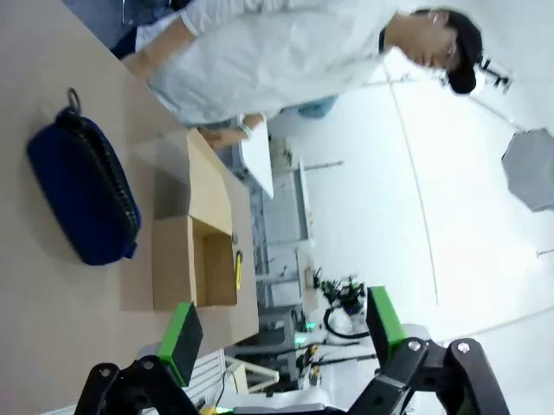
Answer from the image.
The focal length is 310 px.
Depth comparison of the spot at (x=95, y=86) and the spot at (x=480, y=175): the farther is the spot at (x=480, y=175).
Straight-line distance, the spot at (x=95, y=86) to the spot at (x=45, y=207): 242 mm.
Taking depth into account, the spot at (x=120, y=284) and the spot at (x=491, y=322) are 4762 mm apart.
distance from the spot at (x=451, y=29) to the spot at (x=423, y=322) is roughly 4138 mm
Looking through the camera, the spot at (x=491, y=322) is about 3565 mm away.
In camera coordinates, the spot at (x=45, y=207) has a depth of 333 mm.
